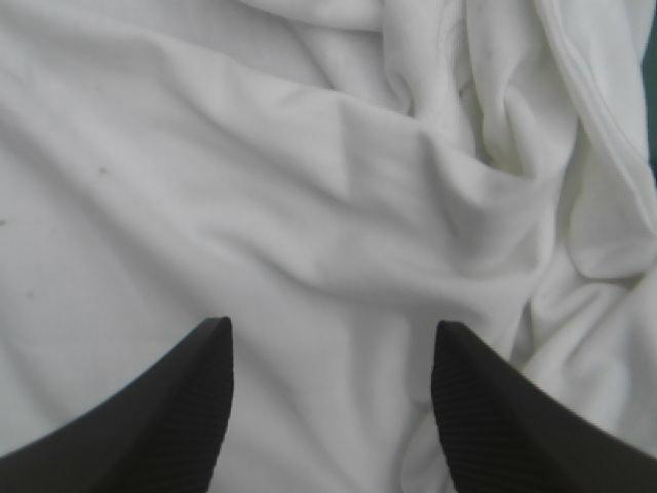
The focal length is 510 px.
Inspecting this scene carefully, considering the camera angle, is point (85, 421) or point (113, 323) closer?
point (85, 421)

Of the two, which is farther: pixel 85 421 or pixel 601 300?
pixel 601 300

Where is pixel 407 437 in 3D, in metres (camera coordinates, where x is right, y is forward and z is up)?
(0.030, 0.191, -0.080)

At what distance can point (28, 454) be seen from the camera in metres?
0.07

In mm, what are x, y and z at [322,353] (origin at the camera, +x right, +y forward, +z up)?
(-2, 186, -48)

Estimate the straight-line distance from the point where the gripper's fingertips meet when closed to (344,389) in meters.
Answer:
0.07

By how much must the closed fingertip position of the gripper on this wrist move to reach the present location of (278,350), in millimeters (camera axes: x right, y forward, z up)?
(-19, 62, -15)

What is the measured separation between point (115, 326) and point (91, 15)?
10.8 cm

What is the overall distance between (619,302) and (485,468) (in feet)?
0.35

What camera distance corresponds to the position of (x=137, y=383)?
0.09 m

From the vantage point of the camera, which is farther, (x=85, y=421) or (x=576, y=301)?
(x=576, y=301)

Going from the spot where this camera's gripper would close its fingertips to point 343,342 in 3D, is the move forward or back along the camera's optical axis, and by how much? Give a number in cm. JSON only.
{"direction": "forward", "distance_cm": 6.4}

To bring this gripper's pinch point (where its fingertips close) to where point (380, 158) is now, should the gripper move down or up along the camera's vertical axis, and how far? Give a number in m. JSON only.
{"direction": "up", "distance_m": 0.054}

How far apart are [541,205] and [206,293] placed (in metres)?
0.12

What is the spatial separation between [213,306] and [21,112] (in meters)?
0.09

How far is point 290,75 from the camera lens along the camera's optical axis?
0.17 meters

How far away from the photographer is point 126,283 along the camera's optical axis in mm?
184

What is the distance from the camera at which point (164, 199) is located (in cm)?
17.8

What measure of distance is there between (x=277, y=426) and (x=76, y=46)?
0.15 m

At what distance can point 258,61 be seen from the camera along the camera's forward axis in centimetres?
17.4

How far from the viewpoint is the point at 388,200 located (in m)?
0.18

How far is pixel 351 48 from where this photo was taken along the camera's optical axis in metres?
0.17

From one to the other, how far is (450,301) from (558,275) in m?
0.04

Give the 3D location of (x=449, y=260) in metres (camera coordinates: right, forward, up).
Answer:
(0.042, 0.176, -0.013)

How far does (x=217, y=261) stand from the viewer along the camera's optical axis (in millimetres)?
180
